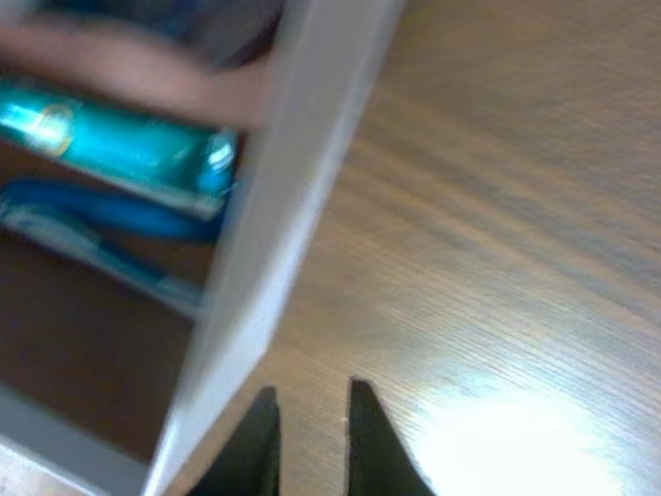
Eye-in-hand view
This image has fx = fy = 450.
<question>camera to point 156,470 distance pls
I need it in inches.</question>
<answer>Roughly 3.9 in.</answer>
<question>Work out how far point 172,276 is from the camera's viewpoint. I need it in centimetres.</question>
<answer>Roughly 18.7 cm.</answer>
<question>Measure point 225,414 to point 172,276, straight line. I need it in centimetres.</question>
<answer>Roughly 7.0 cm.</answer>
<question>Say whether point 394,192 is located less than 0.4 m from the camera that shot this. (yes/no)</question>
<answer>Yes.</answer>
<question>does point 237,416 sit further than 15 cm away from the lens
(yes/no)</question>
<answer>Yes.</answer>
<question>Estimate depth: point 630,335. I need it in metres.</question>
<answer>Roughly 0.161 m.</answer>
